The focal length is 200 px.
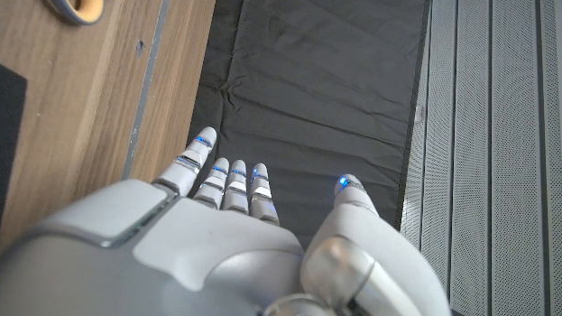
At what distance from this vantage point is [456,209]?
129.5cm

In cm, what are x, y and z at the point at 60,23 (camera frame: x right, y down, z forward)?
(-13.3, -7.5, 11.8)

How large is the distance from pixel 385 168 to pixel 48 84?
914 millimetres

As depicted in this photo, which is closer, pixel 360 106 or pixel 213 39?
pixel 213 39

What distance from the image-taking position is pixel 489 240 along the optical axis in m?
1.119

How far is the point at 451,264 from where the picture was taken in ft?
4.166

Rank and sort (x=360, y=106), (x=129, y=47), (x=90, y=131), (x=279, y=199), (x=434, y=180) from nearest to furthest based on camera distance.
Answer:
(x=90, y=131) < (x=129, y=47) < (x=279, y=199) < (x=360, y=106) < (x=434, y=180)

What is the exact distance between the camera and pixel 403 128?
2.837 feet

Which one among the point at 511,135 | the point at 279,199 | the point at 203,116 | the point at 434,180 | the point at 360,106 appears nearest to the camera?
the point at 203,116

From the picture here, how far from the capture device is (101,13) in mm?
133

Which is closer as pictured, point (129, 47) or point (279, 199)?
point (129, 47)

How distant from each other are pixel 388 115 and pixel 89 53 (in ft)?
3.001

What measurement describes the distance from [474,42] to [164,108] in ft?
6.147

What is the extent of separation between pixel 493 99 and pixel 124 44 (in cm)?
172.7

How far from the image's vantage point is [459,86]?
4.574 feet

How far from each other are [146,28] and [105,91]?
0.092m

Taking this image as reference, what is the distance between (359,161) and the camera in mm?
790

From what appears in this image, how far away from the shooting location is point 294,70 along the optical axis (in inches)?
28.14

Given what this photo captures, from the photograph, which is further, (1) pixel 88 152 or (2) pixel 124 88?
(2) pixel 124 88

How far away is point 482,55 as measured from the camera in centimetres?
129.7

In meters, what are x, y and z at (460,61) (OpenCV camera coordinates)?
(1.217, -0.602, 1.410)

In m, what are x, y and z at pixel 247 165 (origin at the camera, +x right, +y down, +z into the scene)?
(-0.107, 0.023, 0.630)

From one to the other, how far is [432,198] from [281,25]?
1474 mm
